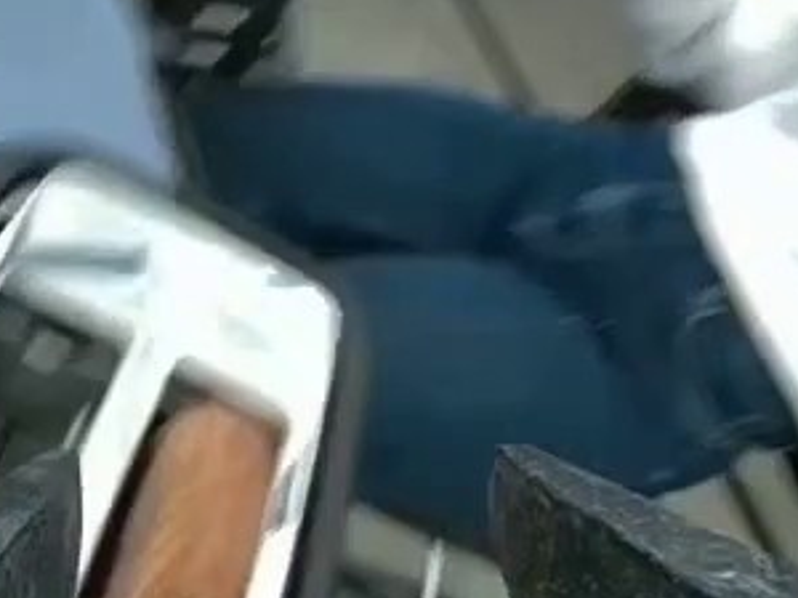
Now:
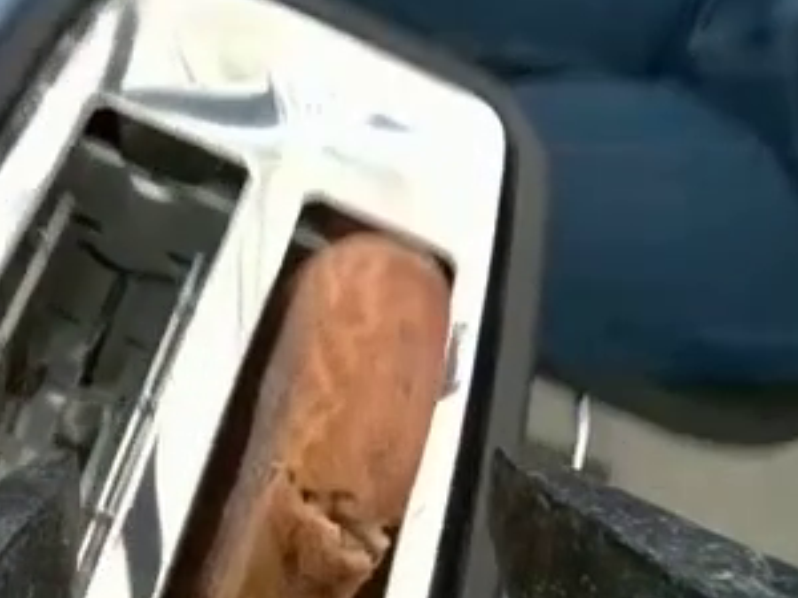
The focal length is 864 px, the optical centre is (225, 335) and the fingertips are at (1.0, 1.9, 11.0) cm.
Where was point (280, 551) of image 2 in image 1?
out of view
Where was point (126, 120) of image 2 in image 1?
[28, 298]
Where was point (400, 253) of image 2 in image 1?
[244, 424]
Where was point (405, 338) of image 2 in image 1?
[242, 486]
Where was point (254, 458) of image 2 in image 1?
[121, 575]
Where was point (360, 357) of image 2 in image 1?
[207, 497]
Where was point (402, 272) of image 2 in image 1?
[245, 439]
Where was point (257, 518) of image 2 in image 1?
out of view
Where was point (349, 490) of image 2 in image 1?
[197, 597]
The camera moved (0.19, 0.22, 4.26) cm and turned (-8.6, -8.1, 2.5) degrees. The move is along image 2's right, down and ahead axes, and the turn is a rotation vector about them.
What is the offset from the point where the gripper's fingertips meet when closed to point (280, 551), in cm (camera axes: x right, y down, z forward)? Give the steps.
Same point in image 1: out of view, so can't triangulate
Depth by eye ≈ 13.2 cm
Right of the camera = (x - centre x) * depth / focal length = (280 - 225) * 13.2 / 864 = 0.8 cm
Down from the camera = (y - centre y) * depth / focal length = (551 - 335) * 13.2 / 864 = 3.3 cm
From the fingertips = (right, down, depth) - fingertips = (0.8, 3.3, 13.2) - (1.0, 1.9, 11.0) = (-0.2, 1.4, 2.2) cm
Between the fingers? no
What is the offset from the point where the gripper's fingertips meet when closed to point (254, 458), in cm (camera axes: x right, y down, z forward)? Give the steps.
Same point in image 1: (121, 575)
Lens distortion: small, but the point shifts too little to triangulate reliably
Depth by eye ≈ 14.4 cm
Right of the camera = (x - centre x) * depth / focal length = (254 - 225) * 14.4 / 864 = 0.5 cm
Down from the camera = (y - centre y) * depth / focal length = (458 - 335) * 14.4 / 864 = 2.1 cm
From the fingertips = (right, down, depth) - fingertips = (0.5, 2.1, 14.4) - (1.0, 1.9, 11.0) = (-0.5, 0.2, 3.4) cm
Between the fingers? no
